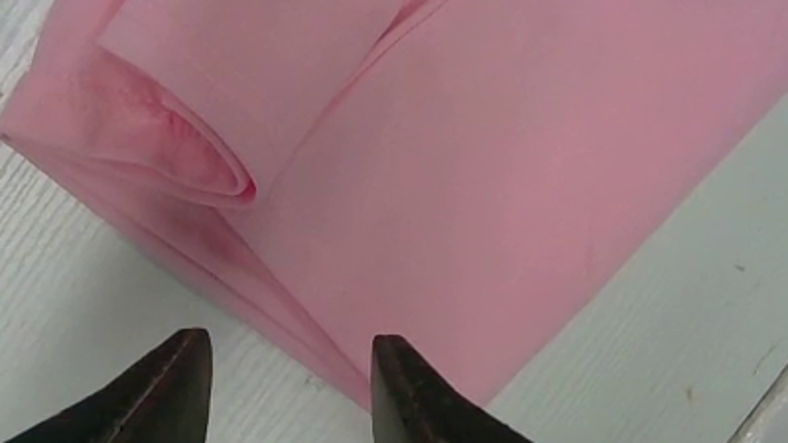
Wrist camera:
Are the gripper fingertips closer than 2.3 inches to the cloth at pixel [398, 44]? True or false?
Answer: false
